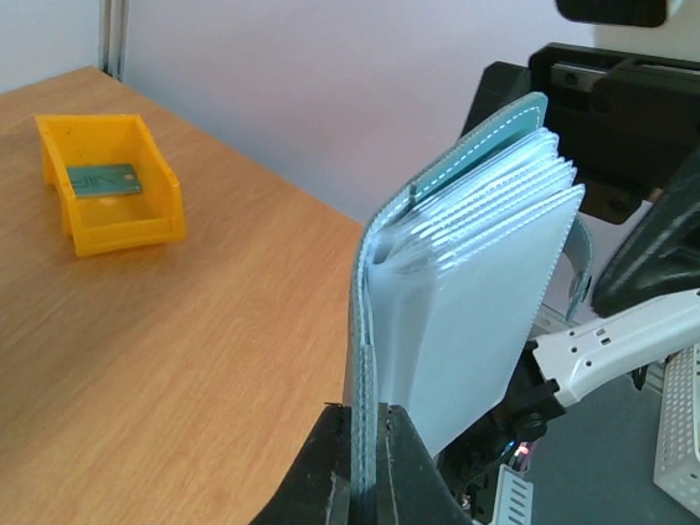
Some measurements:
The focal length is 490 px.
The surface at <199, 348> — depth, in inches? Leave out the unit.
20.9
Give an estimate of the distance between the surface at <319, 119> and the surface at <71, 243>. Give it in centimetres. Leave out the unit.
39.0
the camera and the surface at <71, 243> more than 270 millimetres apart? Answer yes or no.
yes
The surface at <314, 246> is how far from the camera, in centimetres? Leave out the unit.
71.0
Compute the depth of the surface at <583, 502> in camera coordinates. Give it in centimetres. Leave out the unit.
57.5
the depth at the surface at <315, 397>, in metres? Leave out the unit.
0.544
